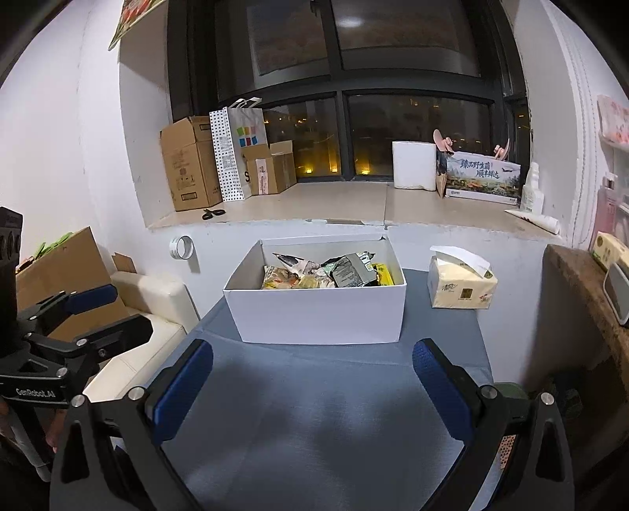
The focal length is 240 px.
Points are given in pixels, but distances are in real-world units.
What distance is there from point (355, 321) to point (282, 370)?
140mm

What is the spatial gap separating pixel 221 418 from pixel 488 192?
0.965 m

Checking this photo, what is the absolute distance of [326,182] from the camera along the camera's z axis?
1.022 m

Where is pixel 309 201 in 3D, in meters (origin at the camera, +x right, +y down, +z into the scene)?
(-0.002, -0.224, 0.753)

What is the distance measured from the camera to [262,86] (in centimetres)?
90.9

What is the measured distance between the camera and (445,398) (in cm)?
7.3

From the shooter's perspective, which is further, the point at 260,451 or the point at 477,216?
the point at 477,216

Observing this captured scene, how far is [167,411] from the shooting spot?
63 mm

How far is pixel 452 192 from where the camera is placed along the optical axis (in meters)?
0.694

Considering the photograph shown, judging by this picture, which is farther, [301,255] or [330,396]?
[301,255]

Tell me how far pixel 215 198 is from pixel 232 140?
0.253 meters

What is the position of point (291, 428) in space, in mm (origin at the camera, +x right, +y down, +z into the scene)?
(-25, 210, 275)

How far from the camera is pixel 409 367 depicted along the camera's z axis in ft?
1.104

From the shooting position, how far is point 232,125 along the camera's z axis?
786mm

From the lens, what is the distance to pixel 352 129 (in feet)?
3.044

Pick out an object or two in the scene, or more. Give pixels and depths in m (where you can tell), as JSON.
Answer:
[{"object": "tissue pack", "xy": [462, 285], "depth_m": 0.397}, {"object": "cream seat", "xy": [146, 311]}, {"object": "dark foil packet", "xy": [350, 271], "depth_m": 0.407}]

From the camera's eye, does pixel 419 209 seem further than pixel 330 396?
Yes

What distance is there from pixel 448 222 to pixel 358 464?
53.3cm
